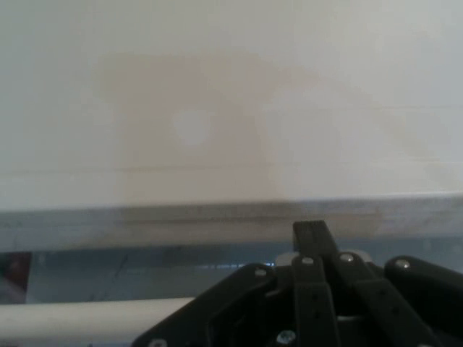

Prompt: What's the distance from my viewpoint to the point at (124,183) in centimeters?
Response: ~22.3 centimeters

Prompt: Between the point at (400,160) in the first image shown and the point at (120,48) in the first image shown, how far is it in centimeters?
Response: ~17.4 centimeters

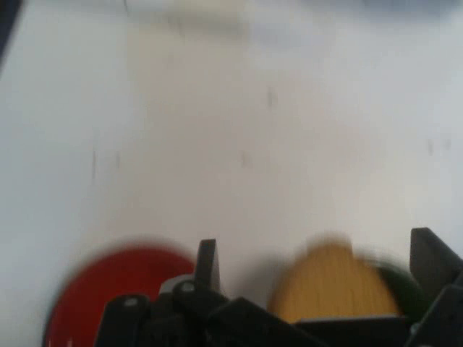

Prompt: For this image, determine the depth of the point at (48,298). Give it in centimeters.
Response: ~36.0 centimeters

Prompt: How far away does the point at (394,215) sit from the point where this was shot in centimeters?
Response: ~43.0 centimeters

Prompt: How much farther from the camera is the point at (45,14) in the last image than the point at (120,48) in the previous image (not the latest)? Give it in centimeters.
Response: 16.8 centimeters

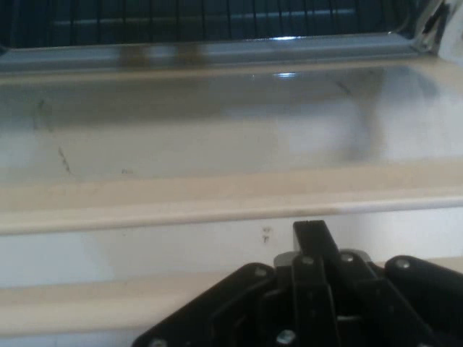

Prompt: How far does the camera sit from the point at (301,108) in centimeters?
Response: ~41.7 centimeters

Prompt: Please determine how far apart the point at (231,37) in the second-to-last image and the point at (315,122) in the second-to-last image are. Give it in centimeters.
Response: ~12.6 centimeters

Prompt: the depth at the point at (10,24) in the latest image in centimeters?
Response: ~39.3 centimeters

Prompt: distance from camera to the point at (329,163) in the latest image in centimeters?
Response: ~39.8 centimeters

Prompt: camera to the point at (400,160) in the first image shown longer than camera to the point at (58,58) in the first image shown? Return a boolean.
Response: False

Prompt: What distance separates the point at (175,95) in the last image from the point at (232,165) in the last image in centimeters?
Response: ~9.0 centimeters

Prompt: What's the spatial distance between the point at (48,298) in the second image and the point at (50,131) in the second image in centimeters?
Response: ~14.6 centimeters

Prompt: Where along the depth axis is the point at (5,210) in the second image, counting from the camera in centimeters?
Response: ~37.4 centimeters

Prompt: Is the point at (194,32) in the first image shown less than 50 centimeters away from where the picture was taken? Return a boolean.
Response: True

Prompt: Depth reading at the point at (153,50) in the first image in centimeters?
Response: ~26.6 centimeters

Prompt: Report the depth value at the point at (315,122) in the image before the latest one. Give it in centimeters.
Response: ~44.7 centimeters

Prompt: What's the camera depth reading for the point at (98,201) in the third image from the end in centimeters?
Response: ~21.8 centimeters

